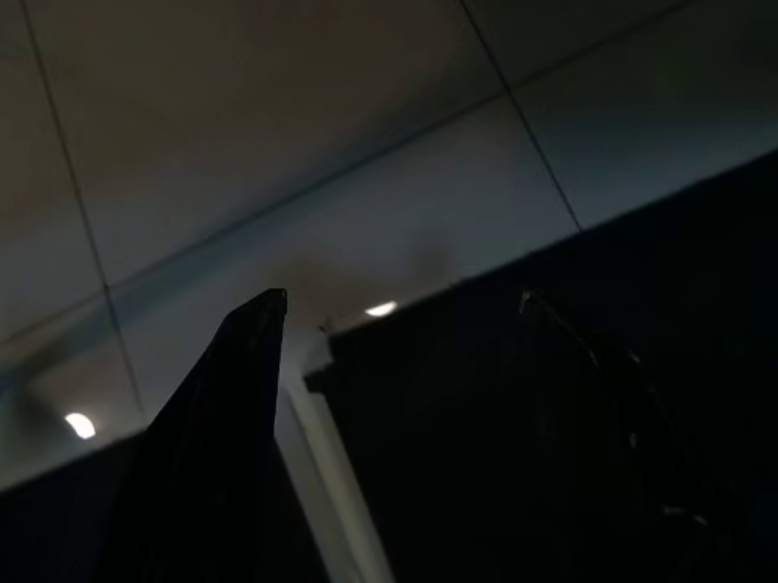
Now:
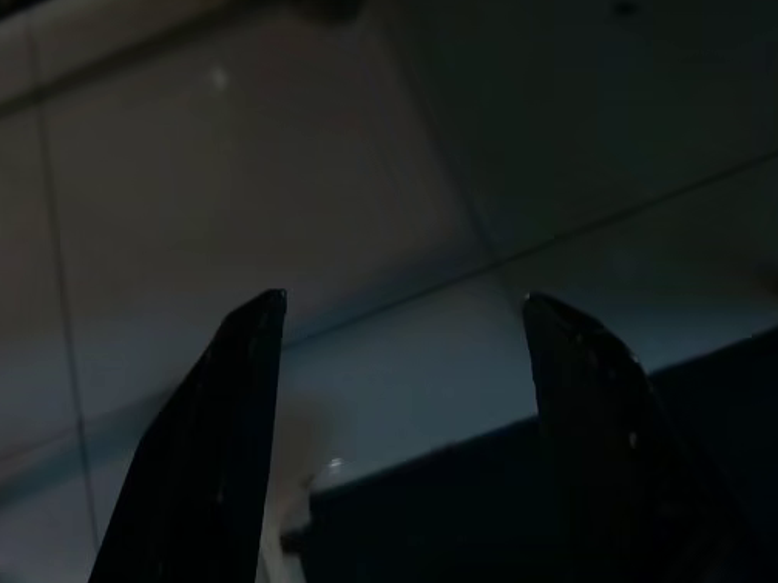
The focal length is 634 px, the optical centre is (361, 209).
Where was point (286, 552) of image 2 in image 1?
[311, 391]
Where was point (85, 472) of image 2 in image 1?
[117, 333]
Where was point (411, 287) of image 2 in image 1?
[418, 123]
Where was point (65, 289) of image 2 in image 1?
[72, 161]
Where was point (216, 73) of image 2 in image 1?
out of view
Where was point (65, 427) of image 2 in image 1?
[93, 293]
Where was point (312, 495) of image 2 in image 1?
[331, 337]
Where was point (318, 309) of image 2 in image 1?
[324, 155]
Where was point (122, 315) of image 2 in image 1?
[130, 181]
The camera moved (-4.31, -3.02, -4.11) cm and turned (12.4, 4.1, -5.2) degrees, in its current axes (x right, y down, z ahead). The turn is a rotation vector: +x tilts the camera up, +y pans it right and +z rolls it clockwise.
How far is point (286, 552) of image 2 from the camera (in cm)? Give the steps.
In image 1: (311, 391)
Lens distortion: small
Corrected for the turn = (311, 391) rotated by (-12.4, -4.1, 5.2) degrees = (233, 546)
Shift in x = 233 - 286 = -53 px
Pixels from centre = 233 - 361 = -128 px
Depth = (focal length * move right - pixels from centre * move ahead) / shift = (634 * (-4.31) - (-128) * (-4.11)) / (-53) = (-2732.54 - 526.08) / (-53) = -3258.62 / (-53) = 61.5 cm
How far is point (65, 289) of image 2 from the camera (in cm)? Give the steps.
In image 1: (72, 161)
Lens distortion: small
Corrected for the turn = (72, 161) rotated by (-12.4, -4.1, 5.2) degrees = (14, 270)
Shift in x = 14 - 65 = -51 px
Pixels from centre = 14 - 361 = -347 px
Depth = (focal length * move right - pixels from centre * move ahead) / shift = (634 * (-4.31) - (-347) * (-4.11)) / (-51) = (-2732.54 - 1426.17) / (-51) = -4158.71 / (-51) = 81.5 cm
